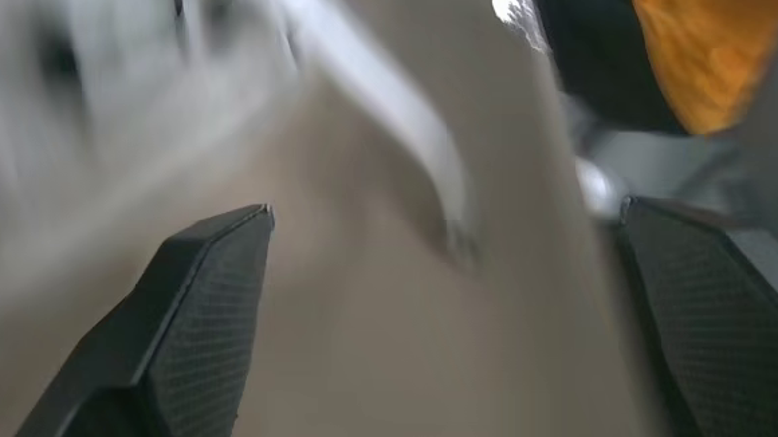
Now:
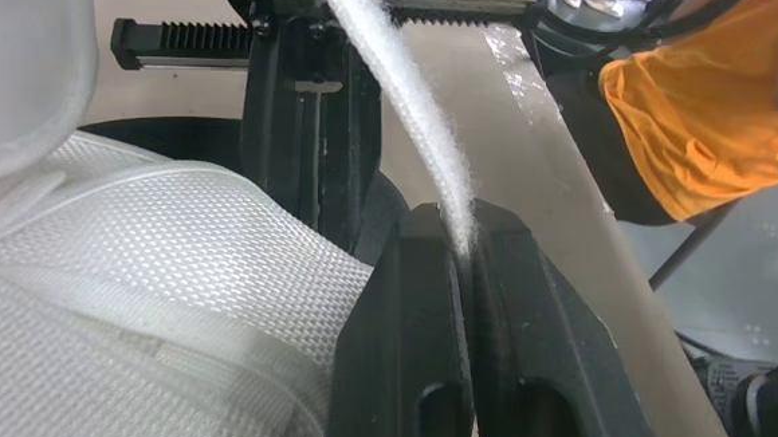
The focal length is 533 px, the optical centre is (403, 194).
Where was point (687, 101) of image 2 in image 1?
[717, 5]
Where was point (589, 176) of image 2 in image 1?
[524, 18]
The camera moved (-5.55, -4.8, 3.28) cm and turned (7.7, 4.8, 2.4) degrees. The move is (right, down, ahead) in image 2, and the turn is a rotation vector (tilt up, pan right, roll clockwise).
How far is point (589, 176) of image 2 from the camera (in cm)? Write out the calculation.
In image 1: (524, 18)
Lens distortion: small
Corrected for the turn = (524, 18) rotated by (-7.7, -4.8, -2.4) degrees = (469, 93)
Shift in x = 469 - 589 = -120 px
Pixels from centre = 469 - 403 = 66 px
Depth = (focal length * move right - pixels from centre * move ahead) / shift = (533 * (-5.55) - 66 * 3.28) / (-120) = (-2958.15 - 216.48) / (-120) = -3174.63 / (-120) = 26.5 cm
